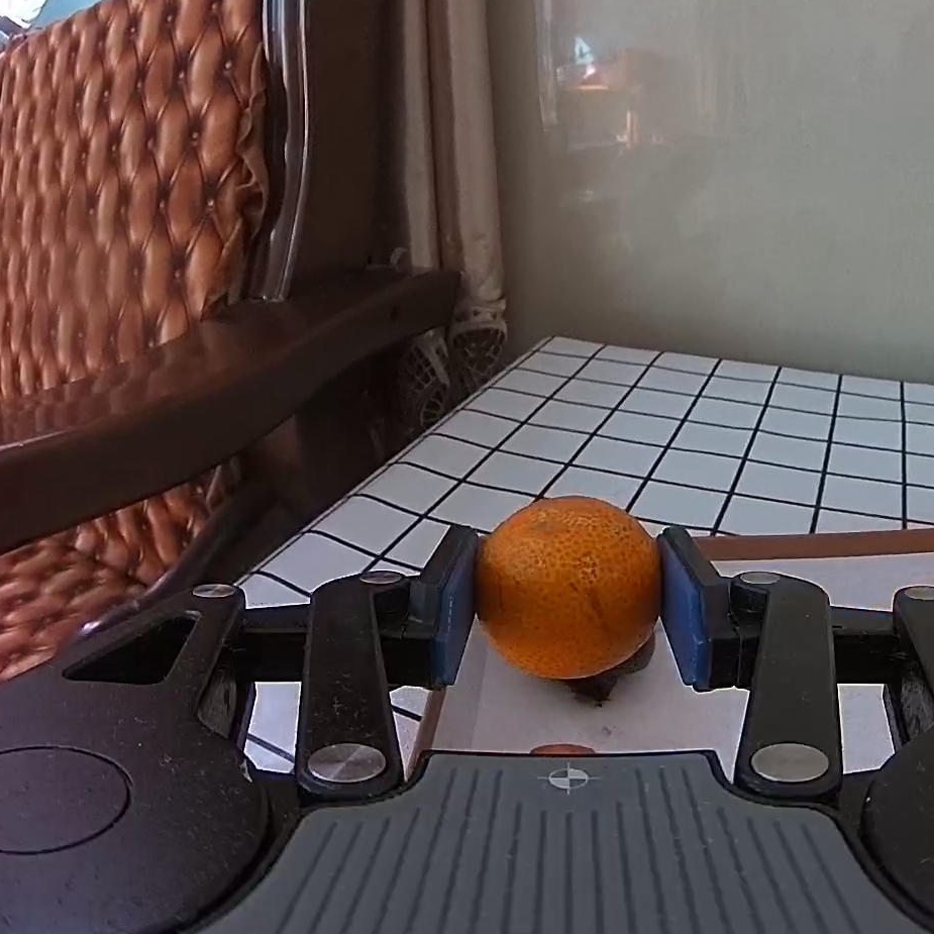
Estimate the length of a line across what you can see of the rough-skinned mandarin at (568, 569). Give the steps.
Real span ~ 3.6 cm
Opposite edges: (568, 497), (568, 684)
Span in pixels = 684 - 497 = 187 px
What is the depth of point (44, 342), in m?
0.587
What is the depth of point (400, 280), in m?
0.550
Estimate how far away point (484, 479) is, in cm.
41.5
